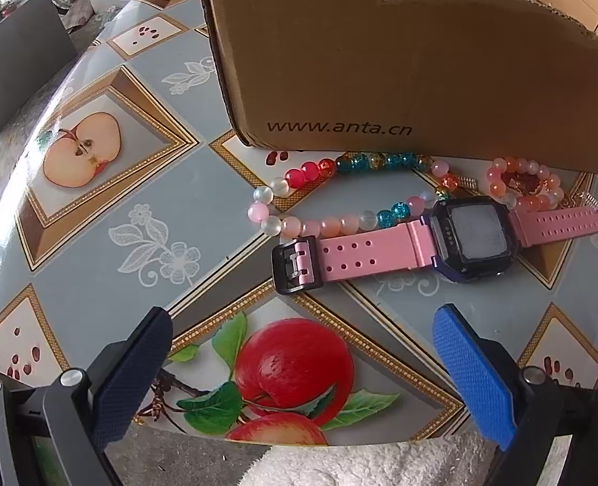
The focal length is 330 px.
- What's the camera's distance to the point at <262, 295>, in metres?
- approximately 0.150 m
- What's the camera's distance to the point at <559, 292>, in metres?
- approximately 0.142 m
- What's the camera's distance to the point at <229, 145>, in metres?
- approximately 0.187 m
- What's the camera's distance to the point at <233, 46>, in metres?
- approximately 0.117 m
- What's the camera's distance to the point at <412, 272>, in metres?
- approximately 0.152 m
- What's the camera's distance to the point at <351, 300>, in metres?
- approximately 0.148 m
